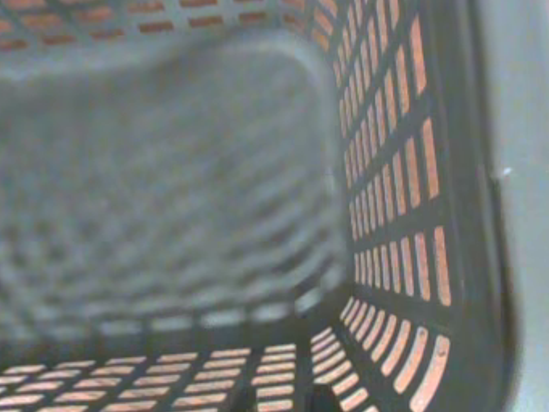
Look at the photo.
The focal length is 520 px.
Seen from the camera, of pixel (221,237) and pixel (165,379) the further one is pixel (221,237).
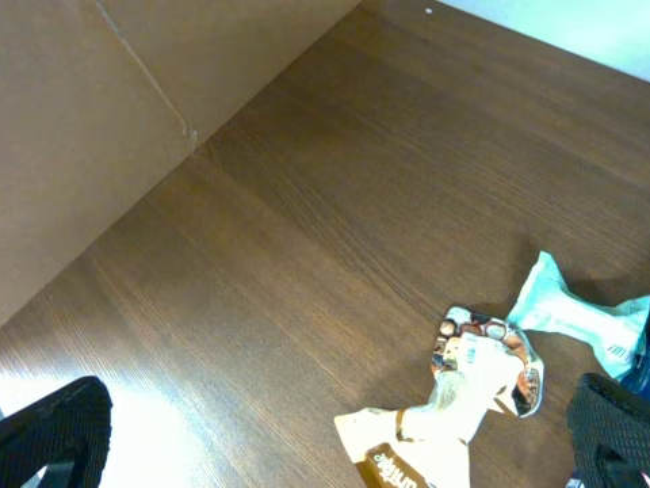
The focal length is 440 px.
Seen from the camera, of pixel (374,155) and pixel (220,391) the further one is pixel (374,155).
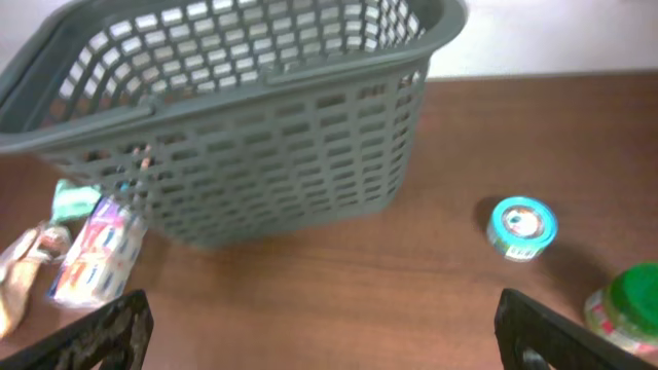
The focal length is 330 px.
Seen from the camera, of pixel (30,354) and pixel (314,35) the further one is pixel (314,35).
